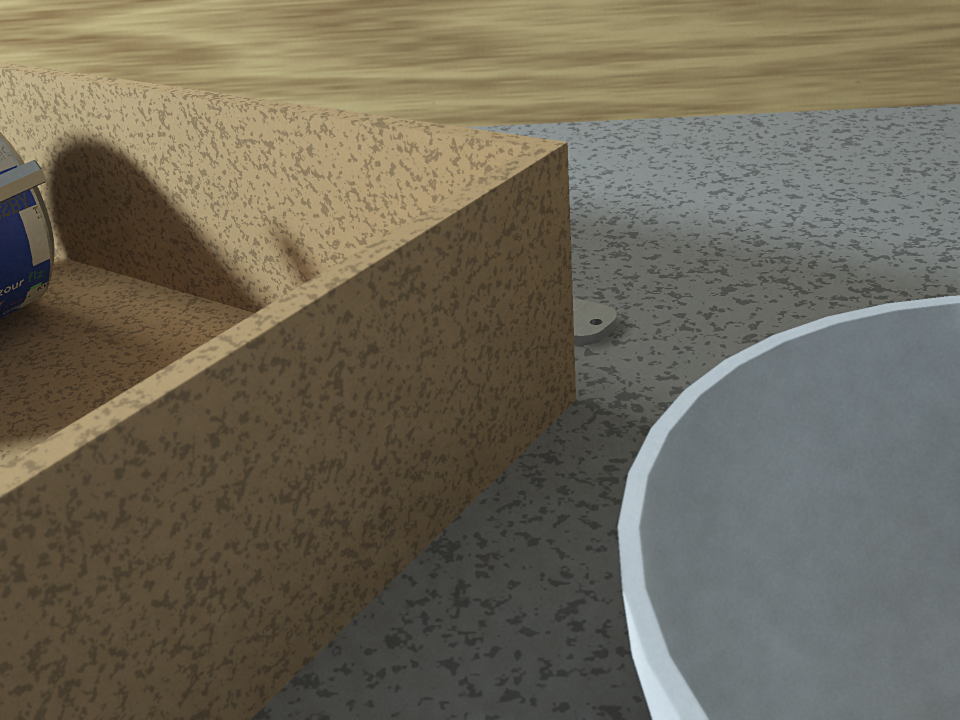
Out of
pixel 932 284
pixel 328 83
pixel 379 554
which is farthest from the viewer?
pixel 328 83

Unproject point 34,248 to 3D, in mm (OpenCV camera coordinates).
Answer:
(-142, -35, 332)

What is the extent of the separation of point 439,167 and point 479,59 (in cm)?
47.7

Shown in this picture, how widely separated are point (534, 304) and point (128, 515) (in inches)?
4.85

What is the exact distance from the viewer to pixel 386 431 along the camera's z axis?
0.718 ft

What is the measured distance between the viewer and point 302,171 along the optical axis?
30.2cm

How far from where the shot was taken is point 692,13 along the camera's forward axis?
69.5 cm

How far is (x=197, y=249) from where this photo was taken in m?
0.349

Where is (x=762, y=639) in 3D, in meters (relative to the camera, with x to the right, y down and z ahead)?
(0.051, 0.050, 0.187)

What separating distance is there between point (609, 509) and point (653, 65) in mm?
529

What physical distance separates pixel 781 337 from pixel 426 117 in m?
0.585

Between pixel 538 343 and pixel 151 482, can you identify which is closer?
pixel 151 482

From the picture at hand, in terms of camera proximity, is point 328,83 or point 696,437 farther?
point 328,83

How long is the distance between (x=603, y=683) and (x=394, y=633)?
0.045 metres

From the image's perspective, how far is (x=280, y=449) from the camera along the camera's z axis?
0.629 feet

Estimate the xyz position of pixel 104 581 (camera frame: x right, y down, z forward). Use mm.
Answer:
(-59, 35, 164)

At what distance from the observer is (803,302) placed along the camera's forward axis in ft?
1.086

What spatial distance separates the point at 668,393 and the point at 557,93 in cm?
48.0

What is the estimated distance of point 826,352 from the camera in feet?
0.651

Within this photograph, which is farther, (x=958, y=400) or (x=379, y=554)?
(x=379, y=554)

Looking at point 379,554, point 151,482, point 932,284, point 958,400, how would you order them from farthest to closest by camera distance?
point 932,284 > point 379,554 > point 958,400 > point 151,482

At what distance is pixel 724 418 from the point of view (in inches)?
7.37

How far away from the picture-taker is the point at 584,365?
0.308 metres
